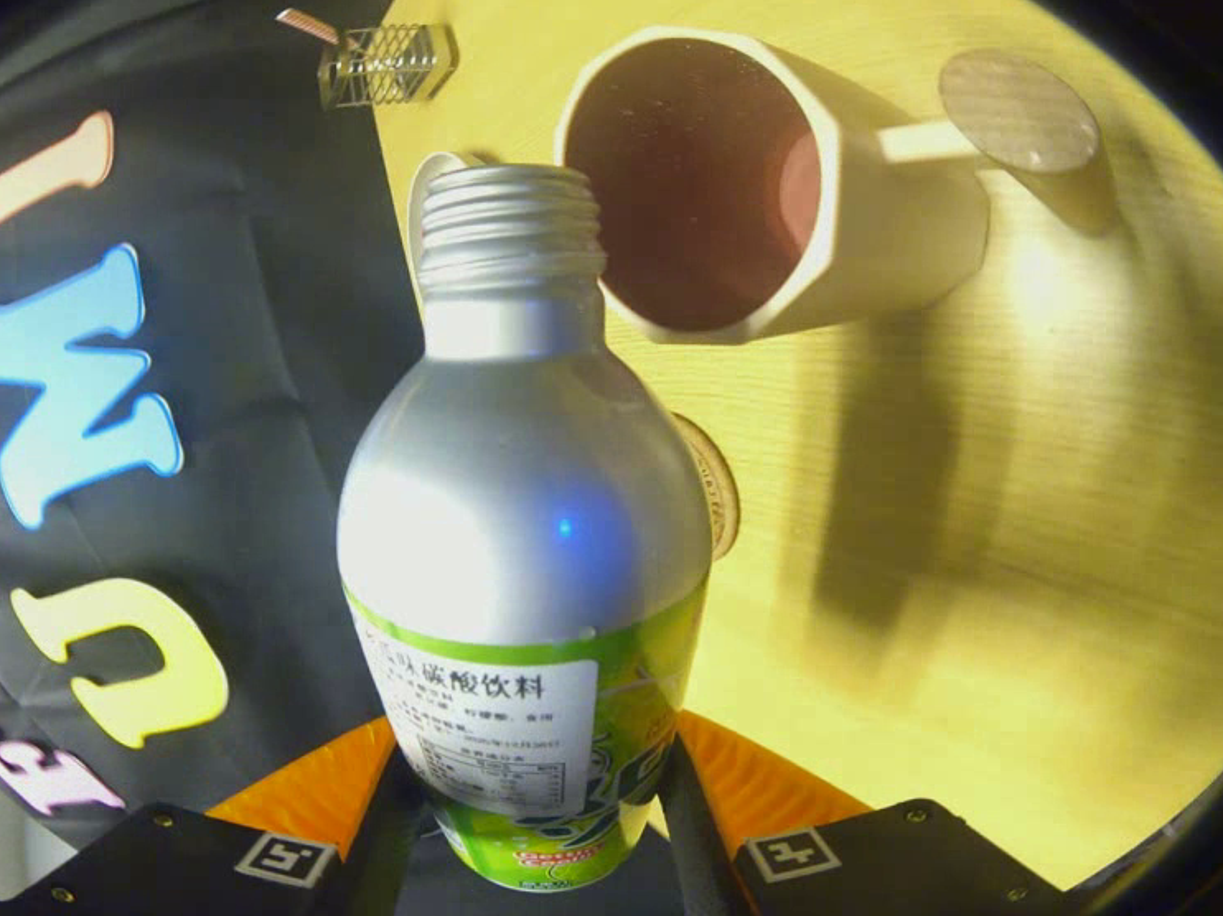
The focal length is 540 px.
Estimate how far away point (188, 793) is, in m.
0.61
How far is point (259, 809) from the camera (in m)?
0.08
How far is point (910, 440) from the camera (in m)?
0.17
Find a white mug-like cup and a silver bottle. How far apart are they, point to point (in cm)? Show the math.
White mug-like cup: pixel (770, 231), depth ≈ 15.6 cm
Silver bottle: pixel (521, 528), depth ≈ 6.9 cm
Difference in the image plane ≈ 14.1 cm
Depth difference = 15.6 − 6.9 = 8.7 cm
Distance = √(difference in the image plane² + depth difference²) = √(14.1² + 8.7²) = 16.6 cm
